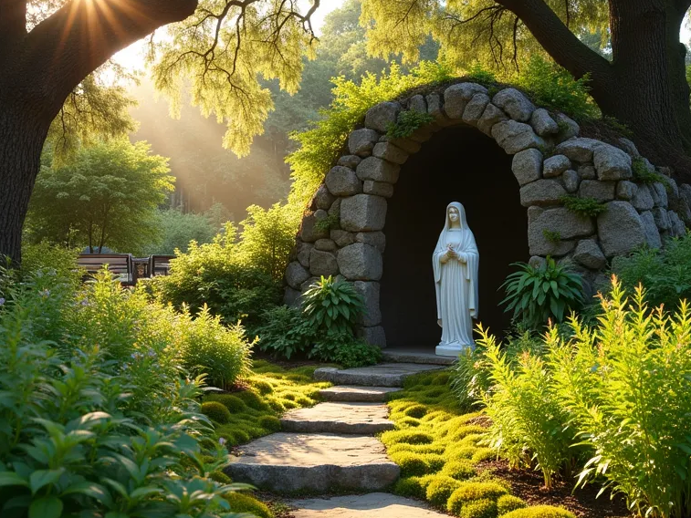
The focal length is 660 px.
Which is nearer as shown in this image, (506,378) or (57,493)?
(57,493)

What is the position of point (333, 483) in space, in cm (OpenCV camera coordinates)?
(-7, 140, 409)

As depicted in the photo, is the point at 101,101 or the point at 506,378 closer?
the point at 506,378

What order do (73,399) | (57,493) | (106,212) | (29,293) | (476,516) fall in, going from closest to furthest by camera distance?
(57,493) → (73,399) → (476,516) → (29,293) → (106,212)

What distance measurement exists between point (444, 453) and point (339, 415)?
1367mm

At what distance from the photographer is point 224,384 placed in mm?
5755

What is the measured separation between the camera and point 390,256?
956 centimetres

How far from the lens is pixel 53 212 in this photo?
21521mm

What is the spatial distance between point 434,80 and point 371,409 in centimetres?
463

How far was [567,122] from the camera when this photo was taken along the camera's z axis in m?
7.47

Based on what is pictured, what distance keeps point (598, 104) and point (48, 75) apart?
293 inches

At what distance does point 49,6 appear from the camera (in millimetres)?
9681

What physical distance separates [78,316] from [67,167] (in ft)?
59.3

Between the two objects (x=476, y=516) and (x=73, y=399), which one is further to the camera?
(x=476, y=516)

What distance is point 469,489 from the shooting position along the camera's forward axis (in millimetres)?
3587

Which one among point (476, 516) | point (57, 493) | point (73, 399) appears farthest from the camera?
point (476, 516)

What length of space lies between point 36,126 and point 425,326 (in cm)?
605

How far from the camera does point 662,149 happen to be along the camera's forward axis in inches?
355

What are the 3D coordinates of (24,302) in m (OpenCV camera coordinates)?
(-1.75, 0.24, 3.73)

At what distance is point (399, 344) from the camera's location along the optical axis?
965 cm

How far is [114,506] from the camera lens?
172cm

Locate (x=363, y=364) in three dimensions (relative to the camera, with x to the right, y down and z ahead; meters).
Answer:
(0.22, 1.23, 7.68)

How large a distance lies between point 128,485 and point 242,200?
34.8 meters
